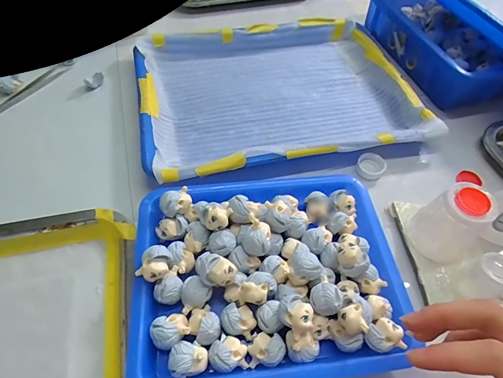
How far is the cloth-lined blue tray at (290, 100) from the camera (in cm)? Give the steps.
Opposite edges: (141, 162), (436, 115)
Physical size ≈ 37.9 cm
Size in pixels = √((436 - 141)² + (162 - 115)²) = 299 px
Focal length ≈ 330 px
Distance = focal length · physical size / size in pixels = 330 · 37.9 / 299 = 41.8 cm
